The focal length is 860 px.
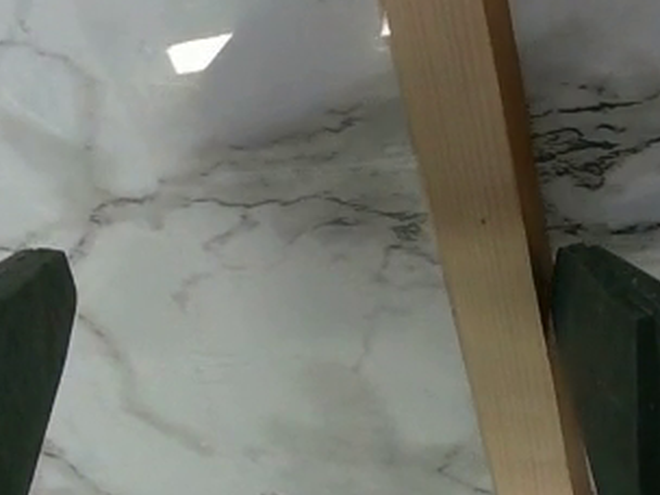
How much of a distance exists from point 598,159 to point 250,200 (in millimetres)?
70

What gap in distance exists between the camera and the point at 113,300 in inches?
8.08

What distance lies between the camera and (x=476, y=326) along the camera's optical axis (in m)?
0.161

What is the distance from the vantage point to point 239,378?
0.680 feet

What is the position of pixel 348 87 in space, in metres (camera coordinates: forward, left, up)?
(0.155, -0.003, 0.029)

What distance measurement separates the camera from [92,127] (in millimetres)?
178

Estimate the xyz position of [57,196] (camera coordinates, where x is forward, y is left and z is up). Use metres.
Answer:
(0.192, 0.061, 0.012)

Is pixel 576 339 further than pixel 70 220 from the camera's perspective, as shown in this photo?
No

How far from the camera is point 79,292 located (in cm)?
20.7

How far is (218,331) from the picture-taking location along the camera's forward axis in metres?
0.200

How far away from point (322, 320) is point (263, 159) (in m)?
0.040

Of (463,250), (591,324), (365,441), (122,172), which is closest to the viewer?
(591,324)

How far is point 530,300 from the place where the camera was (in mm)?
152

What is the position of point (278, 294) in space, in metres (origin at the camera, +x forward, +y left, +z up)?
(0.189, 0.011, -0.010)

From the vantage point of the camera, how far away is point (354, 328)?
187 millimetres

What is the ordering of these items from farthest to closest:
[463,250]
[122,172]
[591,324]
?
[122,172], [463,250], [591,324]

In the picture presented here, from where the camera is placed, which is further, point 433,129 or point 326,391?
point 326,391

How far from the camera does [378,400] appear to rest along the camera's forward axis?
7.79 inches

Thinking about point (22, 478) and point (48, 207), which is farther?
point (48, 207)

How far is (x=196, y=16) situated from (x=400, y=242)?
59mm

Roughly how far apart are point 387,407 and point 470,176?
0.072 metres

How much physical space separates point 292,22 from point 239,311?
0.072 m

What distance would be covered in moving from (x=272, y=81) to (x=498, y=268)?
2.12 inches
